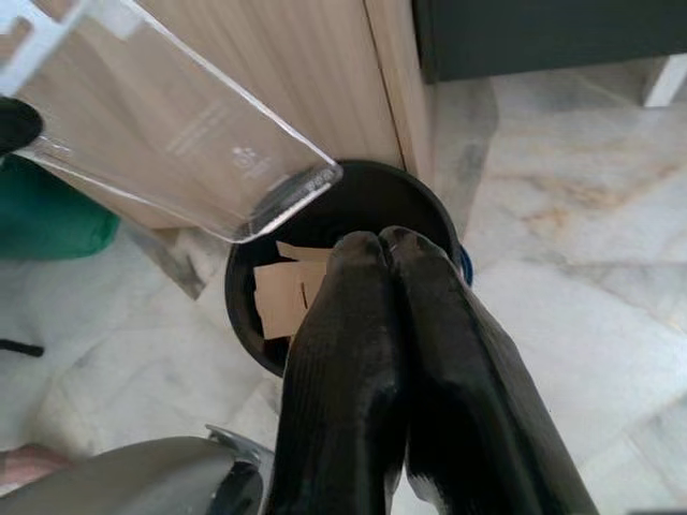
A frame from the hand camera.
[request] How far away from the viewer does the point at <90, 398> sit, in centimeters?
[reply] 91.8 centimeters from the camera.
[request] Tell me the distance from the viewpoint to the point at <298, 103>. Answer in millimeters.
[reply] Roughly 515 millimeters from the viewpoint.
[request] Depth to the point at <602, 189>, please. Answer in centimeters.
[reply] 75.5 centimeters or so.
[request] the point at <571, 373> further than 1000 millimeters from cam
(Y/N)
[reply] N
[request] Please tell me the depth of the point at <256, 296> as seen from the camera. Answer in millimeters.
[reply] 600 millimeters.
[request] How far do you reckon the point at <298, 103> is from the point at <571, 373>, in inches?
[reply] I'd say 22.3 inches.
